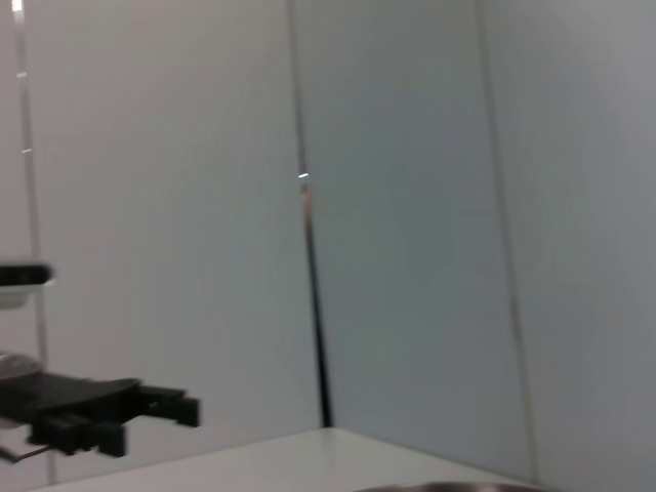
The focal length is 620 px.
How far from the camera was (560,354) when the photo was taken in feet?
2.043

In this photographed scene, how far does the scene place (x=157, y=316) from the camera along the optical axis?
87.0 cm

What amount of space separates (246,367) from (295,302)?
12.8 cm

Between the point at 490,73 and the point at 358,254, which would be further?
the point at 358,254

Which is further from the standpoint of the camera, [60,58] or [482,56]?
[60,58]

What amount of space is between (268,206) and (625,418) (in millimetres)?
591

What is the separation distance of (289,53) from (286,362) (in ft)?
1.606

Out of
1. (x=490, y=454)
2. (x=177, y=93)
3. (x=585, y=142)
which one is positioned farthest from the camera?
(x=177, y=93)

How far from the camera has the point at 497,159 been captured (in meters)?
0.681

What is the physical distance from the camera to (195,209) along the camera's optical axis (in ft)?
2.982

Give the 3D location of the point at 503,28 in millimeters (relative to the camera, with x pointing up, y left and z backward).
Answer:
(232, -178, -662)

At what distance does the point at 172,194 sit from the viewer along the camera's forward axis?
35.17 inches

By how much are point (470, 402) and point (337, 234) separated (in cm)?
34.0

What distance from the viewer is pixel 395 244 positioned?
0.846 meters

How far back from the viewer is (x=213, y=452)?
882mm

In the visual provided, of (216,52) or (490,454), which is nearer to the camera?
(490,454)

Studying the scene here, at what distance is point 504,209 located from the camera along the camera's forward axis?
678 millimetres

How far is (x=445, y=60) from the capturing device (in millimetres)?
737

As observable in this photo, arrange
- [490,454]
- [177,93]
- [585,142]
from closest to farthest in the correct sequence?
[585,142]
[490,454]
[177,93]

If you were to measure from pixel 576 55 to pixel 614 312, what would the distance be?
0.242m

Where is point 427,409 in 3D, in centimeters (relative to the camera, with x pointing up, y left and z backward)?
(-21.1, -12.1, -81.2)

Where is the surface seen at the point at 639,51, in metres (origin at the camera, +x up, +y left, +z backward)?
(0.169, -0.262, -0.540)

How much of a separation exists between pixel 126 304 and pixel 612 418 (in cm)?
60.9
